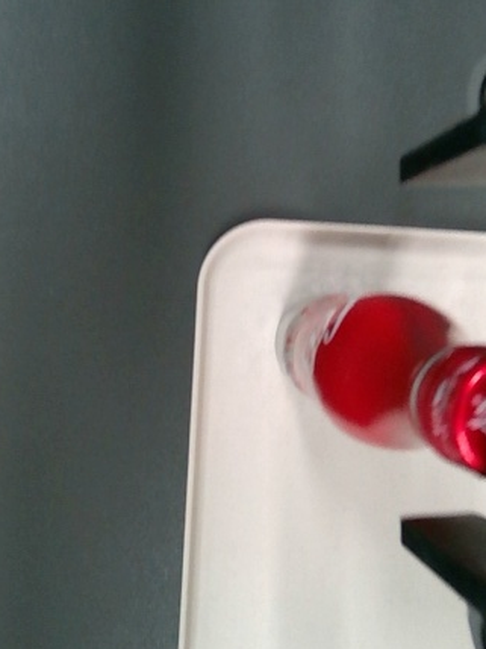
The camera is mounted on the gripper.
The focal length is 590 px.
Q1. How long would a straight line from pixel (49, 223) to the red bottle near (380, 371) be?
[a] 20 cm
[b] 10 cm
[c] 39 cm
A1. a

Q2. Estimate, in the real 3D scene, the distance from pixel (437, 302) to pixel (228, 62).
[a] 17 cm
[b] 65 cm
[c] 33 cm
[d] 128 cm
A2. a

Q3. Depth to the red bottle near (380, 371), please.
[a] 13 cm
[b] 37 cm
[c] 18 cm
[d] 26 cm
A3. c

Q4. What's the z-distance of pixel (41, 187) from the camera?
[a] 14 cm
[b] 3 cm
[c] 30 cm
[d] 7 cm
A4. c

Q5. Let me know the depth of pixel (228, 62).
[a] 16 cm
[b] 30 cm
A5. b

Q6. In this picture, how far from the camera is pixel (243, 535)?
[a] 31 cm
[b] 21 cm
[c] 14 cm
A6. a

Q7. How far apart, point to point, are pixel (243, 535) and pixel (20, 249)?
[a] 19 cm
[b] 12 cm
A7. a

